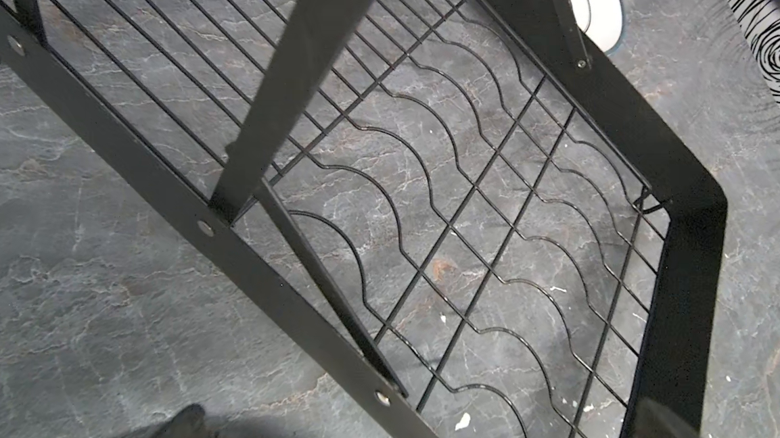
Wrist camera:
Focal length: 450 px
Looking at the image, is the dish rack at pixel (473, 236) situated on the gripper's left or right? right
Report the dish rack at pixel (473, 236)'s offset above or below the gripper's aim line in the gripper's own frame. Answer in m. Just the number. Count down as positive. 0.089
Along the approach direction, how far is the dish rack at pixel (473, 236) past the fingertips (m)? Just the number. 0.186
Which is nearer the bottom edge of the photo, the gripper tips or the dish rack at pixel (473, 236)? the gripper tips
